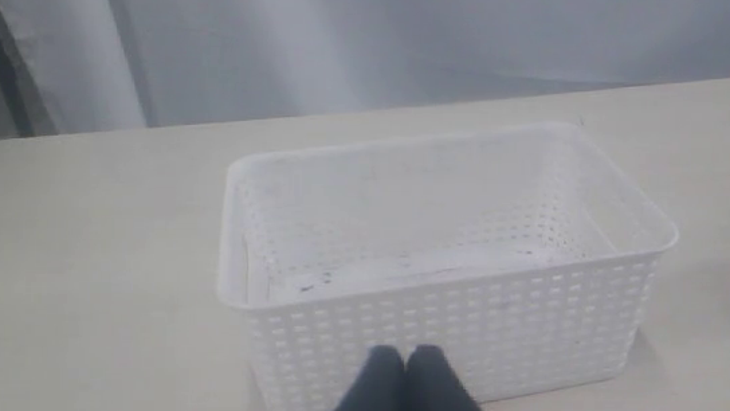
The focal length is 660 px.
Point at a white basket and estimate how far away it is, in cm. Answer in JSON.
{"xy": [506, 247], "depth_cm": 45.5}
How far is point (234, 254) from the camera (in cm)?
32.4
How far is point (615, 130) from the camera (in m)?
0.620
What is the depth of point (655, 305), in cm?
40.7
